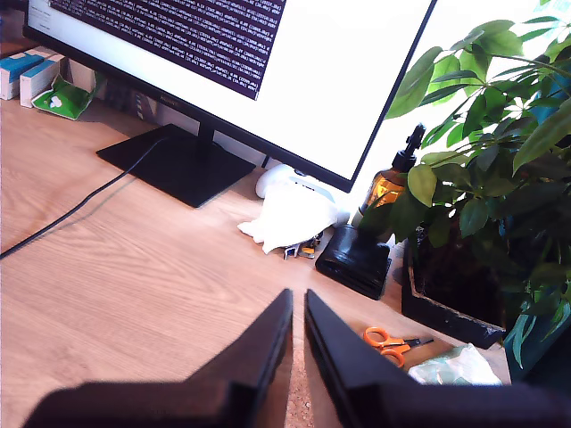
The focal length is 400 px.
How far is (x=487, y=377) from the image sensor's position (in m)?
0.46

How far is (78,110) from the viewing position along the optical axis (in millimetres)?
691

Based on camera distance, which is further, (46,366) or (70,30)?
(70,30)

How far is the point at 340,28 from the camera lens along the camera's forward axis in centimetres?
46.0

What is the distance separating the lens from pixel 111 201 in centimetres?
54.1

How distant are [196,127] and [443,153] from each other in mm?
459

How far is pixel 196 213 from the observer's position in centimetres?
57.6

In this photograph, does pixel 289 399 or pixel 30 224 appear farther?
pixel 30 224

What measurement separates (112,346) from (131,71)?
38.5 centimetres

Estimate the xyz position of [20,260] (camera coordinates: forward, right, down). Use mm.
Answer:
(423, -280, 49)

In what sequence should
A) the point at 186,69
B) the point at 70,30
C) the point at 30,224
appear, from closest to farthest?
the point at 30,224 < the point at 186,69 < the point at 70,30

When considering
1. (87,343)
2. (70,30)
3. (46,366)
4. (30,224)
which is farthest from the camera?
(70,30)

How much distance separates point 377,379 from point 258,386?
2.3 cm

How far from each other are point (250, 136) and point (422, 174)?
22.6cm

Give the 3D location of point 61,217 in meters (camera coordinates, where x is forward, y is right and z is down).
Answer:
(0.481, -0.270, 0.004)

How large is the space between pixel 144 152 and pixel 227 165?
135mm

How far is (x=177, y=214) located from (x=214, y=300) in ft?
0.52

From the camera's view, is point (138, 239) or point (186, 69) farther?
point (186, 69)

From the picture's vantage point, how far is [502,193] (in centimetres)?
42.6

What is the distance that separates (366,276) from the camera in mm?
535

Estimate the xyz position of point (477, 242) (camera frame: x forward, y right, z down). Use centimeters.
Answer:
(47.6, 21.8, 3.3)

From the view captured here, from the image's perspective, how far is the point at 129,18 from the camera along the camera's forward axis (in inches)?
21.55

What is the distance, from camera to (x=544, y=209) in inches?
16.73
